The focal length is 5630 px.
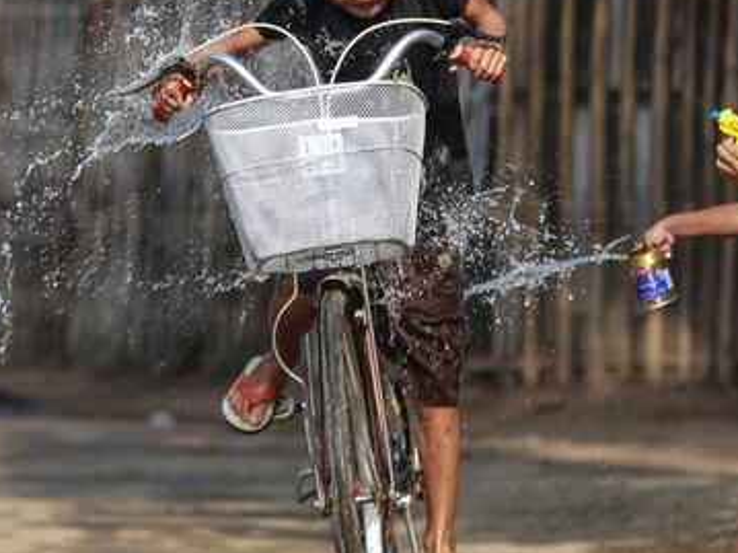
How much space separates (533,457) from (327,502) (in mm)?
10329

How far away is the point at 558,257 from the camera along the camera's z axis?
24568 millimetres

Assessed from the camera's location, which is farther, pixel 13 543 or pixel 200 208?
pixel 200 208

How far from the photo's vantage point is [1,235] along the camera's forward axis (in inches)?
1182

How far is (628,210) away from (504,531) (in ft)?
22.1

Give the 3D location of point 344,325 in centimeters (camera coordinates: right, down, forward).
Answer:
(-5, 11, 1218)

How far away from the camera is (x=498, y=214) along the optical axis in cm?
2342

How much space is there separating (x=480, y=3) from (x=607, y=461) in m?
8.91

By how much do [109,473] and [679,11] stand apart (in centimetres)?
446

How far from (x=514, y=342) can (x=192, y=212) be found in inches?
108

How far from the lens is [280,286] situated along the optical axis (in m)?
13.0

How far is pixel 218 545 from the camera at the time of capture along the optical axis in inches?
710

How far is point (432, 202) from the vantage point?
13123 millimetres

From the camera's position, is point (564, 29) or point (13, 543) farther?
point (564, 29)

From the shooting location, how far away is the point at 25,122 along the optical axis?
29.5 metres

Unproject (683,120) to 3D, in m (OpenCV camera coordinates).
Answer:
(1.40, -0.70, 25.08)

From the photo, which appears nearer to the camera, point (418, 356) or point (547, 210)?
point (418, 356)

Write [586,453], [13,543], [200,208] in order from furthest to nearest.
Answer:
[200,208]
[586,453]
[13,543]

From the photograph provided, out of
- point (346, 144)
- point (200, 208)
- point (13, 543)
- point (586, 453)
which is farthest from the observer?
point (200, 208)

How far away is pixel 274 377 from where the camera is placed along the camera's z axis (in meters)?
13.3

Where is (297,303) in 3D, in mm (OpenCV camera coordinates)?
(-165, 61, 12945)

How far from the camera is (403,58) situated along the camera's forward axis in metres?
12.6

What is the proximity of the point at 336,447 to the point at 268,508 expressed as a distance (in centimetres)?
786
